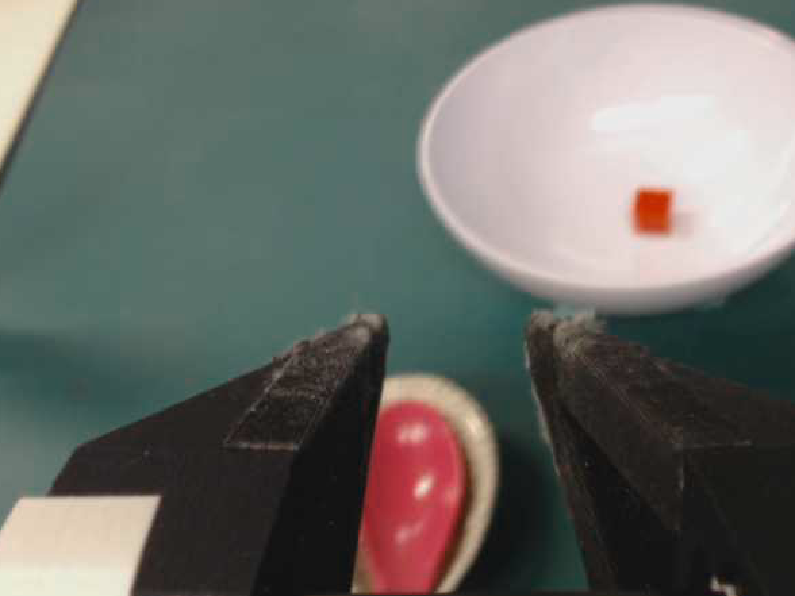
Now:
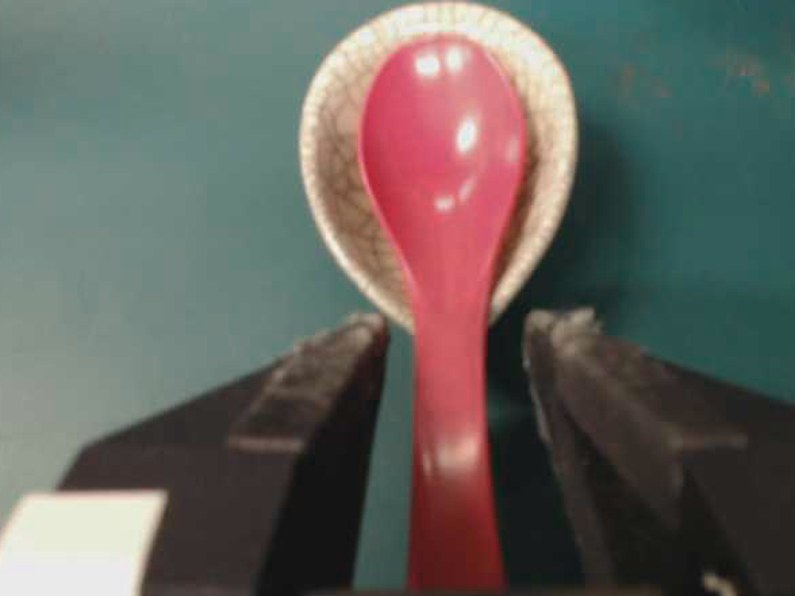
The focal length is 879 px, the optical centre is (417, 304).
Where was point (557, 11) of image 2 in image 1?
[504, 362]
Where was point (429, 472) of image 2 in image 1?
out of view
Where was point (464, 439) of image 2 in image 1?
out of view
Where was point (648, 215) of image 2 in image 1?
[552, 528]
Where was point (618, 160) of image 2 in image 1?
[536, 483]
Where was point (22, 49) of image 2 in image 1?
[132, 381]
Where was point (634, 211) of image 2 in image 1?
[543, 525]
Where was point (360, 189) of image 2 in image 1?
hidden
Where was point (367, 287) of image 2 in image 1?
hidden
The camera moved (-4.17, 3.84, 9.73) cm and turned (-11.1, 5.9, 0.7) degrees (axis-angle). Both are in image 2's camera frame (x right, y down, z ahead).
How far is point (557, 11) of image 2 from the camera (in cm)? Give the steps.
In image 1: (504, 362)
Lens distortion: small
Corrected for the turn = (504, 362) rotated by (11.1, -5.9, -0.7) degrees = (413, 190)
Shift in y = 190 - 11 = 179 px
Pixels from centre = 190 - 304 = -114 px
Depth = (focal length × move down - pixels from centre × move ahead) / shift = (879 × 3.84 - (-114) × 9.73) / 179 = (3375.36 - (-1109.22)) / 179 = 4484.58 / 179 = 25.1 cm
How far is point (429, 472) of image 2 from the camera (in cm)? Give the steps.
In image 1: out of view, so can't triangulate
Depth ≈ 16.7 cm
